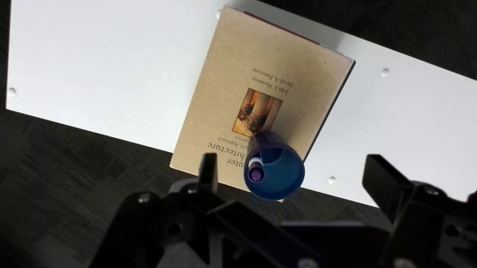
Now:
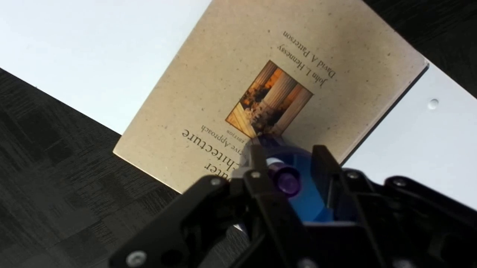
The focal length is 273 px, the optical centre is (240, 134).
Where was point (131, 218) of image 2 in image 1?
hidden
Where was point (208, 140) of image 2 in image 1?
[224, 145]
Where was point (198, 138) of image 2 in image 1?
[218, 146]
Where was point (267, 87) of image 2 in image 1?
[251, 104]
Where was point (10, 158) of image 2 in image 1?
[81, 182]
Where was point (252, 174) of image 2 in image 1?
on the gripper
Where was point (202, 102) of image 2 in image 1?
[214, 124]
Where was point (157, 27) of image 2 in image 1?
[172, 76]
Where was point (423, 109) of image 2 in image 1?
[377, 78]
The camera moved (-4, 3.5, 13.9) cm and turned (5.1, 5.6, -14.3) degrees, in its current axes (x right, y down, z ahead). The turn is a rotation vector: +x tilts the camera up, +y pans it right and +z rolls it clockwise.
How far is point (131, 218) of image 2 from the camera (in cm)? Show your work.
Same point in image 1: hidden, so can't triangulate
Depth by eye ≈ 106.8 cm
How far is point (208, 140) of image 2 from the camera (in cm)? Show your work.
Same point in image 1: (224, 145)
Lens distortion: small
Without the rotation = (224, 145) rotated by (-5.1, -5.6, 14.3) degrees = (192, 162)
Parallax in y = 162 - 140 = 22 px
Pixels from centre = 162 - 134 = 28 px
Depth = (focal length × move down - pixels from centre × move ahead) / parallax = (273 × 3.5 - 28 × 13.9) / 22 = (955.5 - 389.2) / 22 = 566.3 / 22 = 25.7 cm
